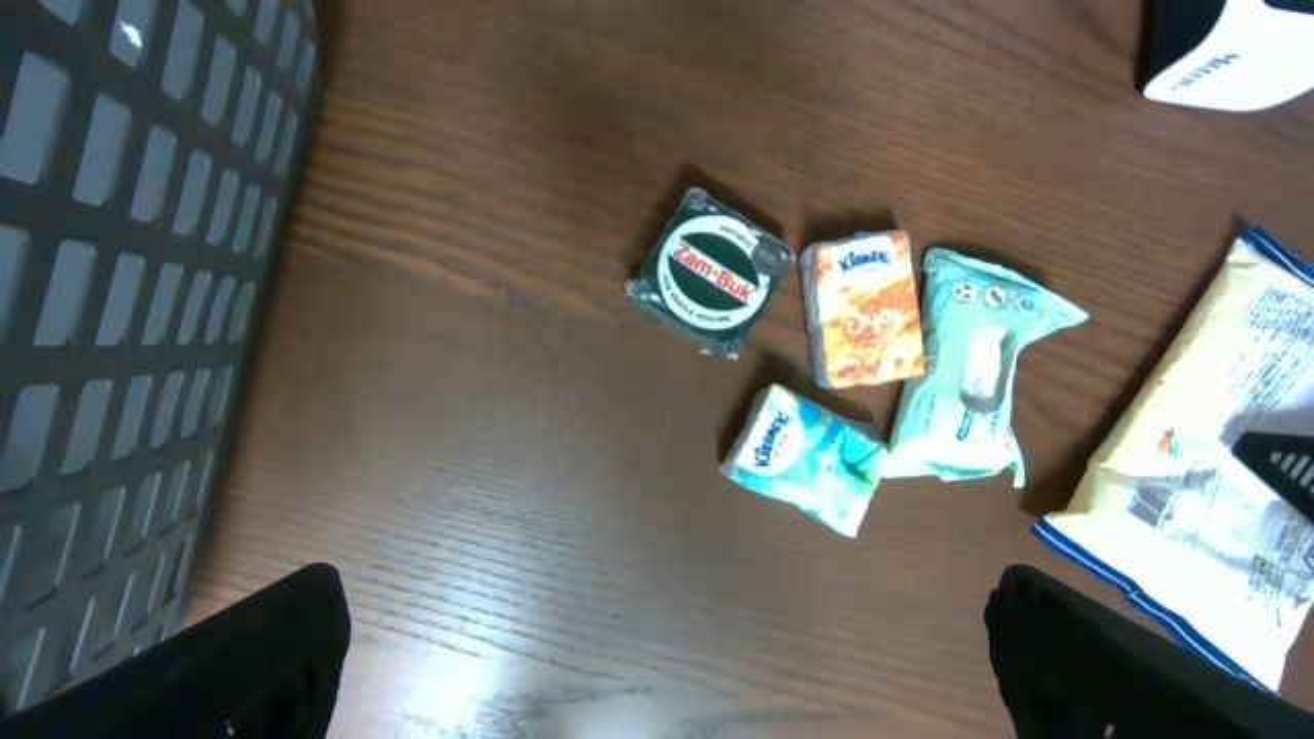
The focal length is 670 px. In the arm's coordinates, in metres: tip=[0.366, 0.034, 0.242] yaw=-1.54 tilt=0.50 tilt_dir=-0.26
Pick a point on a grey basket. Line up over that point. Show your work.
Grey basket: at (161, 89)
Spot straight below the gripper: (584, 443)
Gap right in the image ≈ -0.122 m
Gap up in the image ≈ 0.112 m
Image right, in the arm's axes = (cos(yaw), sin(yaw)) = (cos(-1.54), sin(-1.54)) = (0.031, -1.000)
Image up, in the arm's axes = (-sin(yaw), cos(yaw)) = (1.000, 0.031)
Move = gap right × image right + gap up × image up = -0.122 × (0.031, -1.000) + 0.112 × (1.000, 0.031) = (0.108, 0.125) m
New position = tip + move = (0.366, 0.034) + (0.108, 0.125) = (0.474, 0.159) m
Length of the move = √(0.108² + 0.125²) = 0.165 m
Already lined up (within 0.02 m)? 0.165 ≥ 0.02, so no
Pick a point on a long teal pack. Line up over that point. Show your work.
Long teal pack: at (992, 310)
Spot straight below the gripper: (584, 443)
Gap right in the image ≈ 0.202 m
Gap up in the image ≈ 0.069 m
Image right, in the arm's axes = (cos(yaw), sin(yaw)) = (cos(-1.54), sin(-1.54)) = (0.031, -1.000)
Image up, in the arm's axes = (-sin(yaw), cos(yaw)) = (1.000, 0.031)
Move = gap right × image right + gap up × image up = 0.202 × (0.031, -1.000) + 0.069 × (1.000, 0.031) = (0.075, -0.200) m
New position = tip + move = (0.366, 0.034) + (0.075, -0.200) = (0.441, -0.166) m
Length of the move = √(0.075² + (-0.200)²) = 0.214 m
Already lined up (within 0.02 m)? 0.214 ≥ 0.02, so no
